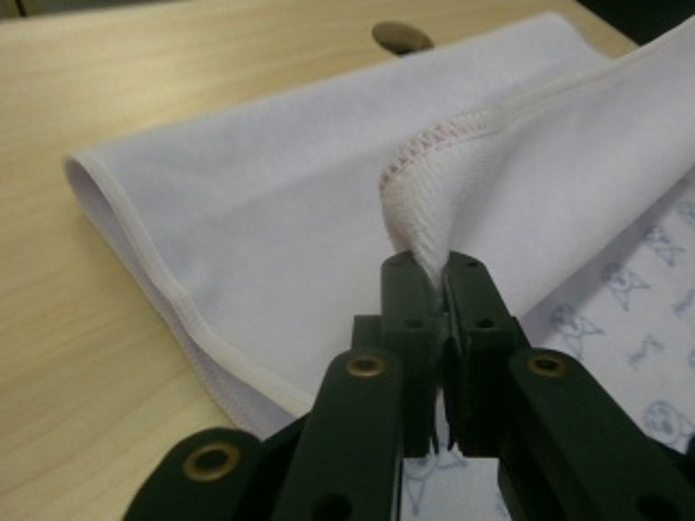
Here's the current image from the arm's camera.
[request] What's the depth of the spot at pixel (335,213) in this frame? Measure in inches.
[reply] 9.1 in, roughly.
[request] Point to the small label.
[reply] I can't answer that: there isn't a small label in the photo.
